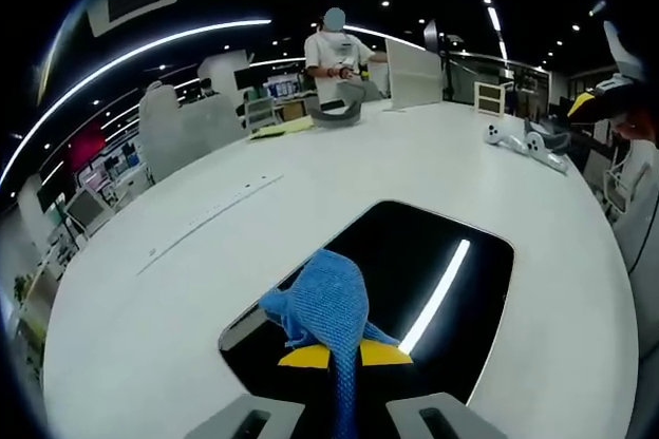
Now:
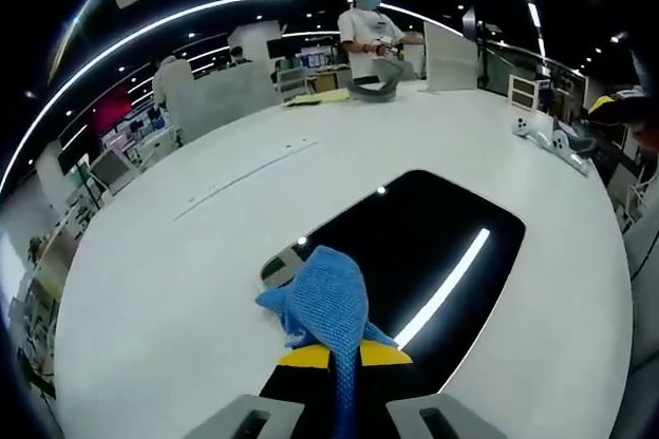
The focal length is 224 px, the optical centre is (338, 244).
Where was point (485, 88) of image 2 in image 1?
[450, 99]
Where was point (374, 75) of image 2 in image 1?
[339, 99]
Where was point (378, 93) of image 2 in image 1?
[342, 117]
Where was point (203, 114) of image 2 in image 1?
[171, 151]
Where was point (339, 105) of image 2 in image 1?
[303, 133]
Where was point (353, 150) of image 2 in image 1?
[319, 182]
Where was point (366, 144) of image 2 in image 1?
[333, 174]
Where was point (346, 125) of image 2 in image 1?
[312, 155]
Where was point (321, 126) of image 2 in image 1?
[287, 158]
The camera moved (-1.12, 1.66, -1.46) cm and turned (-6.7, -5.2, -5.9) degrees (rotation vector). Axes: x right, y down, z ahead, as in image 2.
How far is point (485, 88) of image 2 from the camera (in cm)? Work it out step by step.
Match in image 1: (450, 99)
Lens distortion: too large to triangulate
Depth ≈ 128.7 cm
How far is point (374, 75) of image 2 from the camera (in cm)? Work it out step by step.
Match in image 1: (339, 99)
Lens distortion: too large to triangulate
Depth ≈ 113.0 cm
